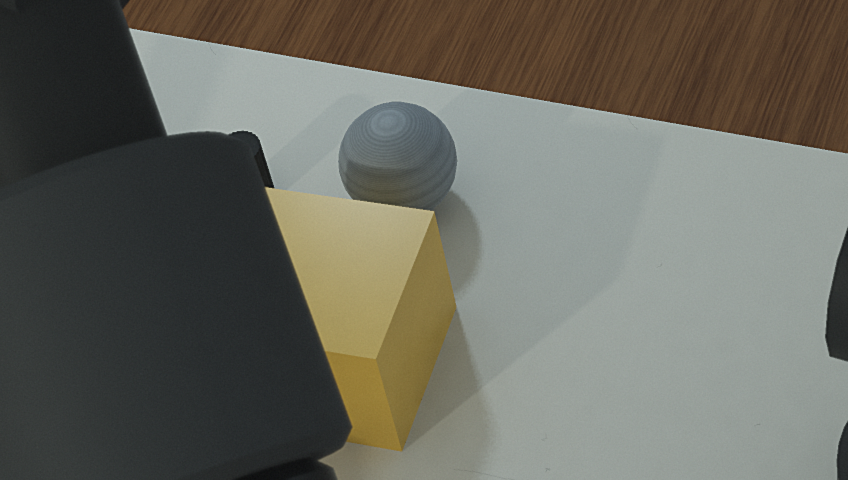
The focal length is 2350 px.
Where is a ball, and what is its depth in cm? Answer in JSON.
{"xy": [398, 157], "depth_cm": 82.3}
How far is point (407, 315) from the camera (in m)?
0.774
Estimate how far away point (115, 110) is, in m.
0.479
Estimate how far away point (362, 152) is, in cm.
82.8
